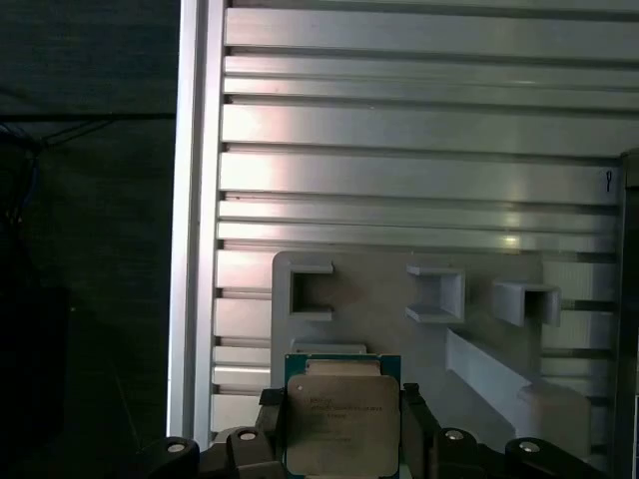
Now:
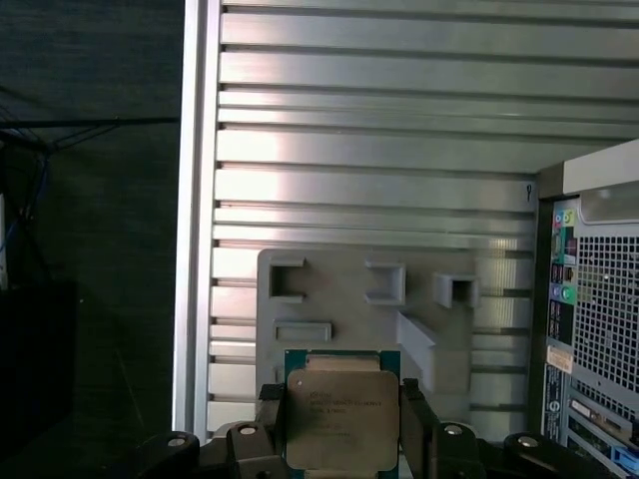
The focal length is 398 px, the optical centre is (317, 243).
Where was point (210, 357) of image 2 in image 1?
[213, 385]
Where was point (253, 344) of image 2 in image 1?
[267, 371]
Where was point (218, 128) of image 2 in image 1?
[223, 101]
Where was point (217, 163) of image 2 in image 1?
[221, 144]
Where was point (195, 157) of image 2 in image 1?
[194, 137]
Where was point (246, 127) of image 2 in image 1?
[257, 100]
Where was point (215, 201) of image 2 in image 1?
[219, 192]
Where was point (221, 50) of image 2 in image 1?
[227, 7]
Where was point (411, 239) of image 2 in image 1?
[463, 239]
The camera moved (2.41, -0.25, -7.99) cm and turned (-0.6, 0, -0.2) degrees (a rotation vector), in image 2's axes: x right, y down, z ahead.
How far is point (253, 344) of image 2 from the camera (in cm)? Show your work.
Match in image 1: (267, 371)
Lens distortion: small
With the camera's turn undone = (267, 371) rotated by (0.6, 0, 0.2) degrees = (267, 366)
Shift in y = 366 - 344 = 22 px
Pixels from centre = 366 - 243 = 123 px
Depth = (focal length * move down - pixels from centre * move ahead) / shift = (398 * (-0.25) - 123 * (-7.99)) / 22 = (-99.5 - (-982.77)) / 22 = 883.27 / 22 = 40.1 cm
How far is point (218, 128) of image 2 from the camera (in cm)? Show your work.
Match in image 1: (223, 101)
Lens distortion: small
With the camera's turn undone = (223, 101) rotated by (0.6, 0, 0.2) degrees = (223, 96)
Shift in y = 96 - 128 = -32 px
Pixels from centre = 96 - 243 = -147 px
Depth = (focal length * move down - pixels from centre * move ahead) / shift = (398 * (-0.25) - (-147) * (-7.99)) / (-32) = (-99.5 - 1174.53) / (-32) = -1274.03 / (-32) = 39.8 cm
